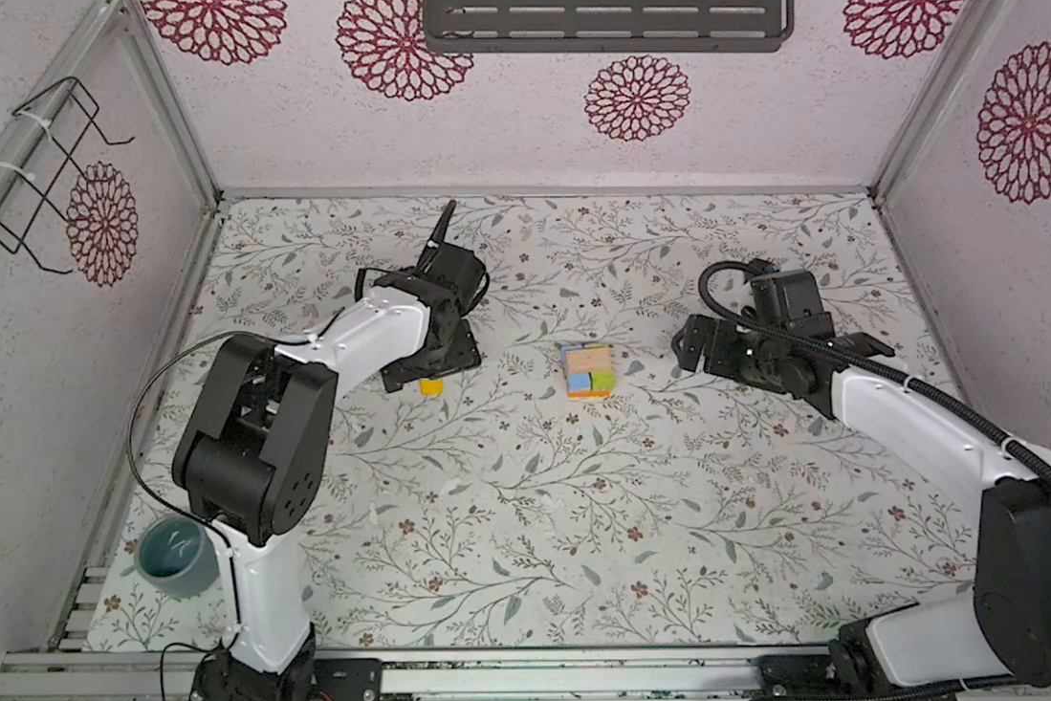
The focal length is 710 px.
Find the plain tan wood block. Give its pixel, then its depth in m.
(594, 360), 0.969 m
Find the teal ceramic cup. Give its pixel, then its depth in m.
(173, 554), 0.839 m
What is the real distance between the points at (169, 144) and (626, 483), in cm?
88.5
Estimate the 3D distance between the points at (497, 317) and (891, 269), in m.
0.63
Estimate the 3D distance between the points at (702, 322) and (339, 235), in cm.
62.5
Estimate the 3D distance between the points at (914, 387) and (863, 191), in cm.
78.5
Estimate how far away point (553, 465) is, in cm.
92.6
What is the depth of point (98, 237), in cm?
96.4
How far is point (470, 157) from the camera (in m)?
1.24
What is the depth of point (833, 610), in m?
0.81
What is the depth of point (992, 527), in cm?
45.8
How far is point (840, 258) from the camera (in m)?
1.15
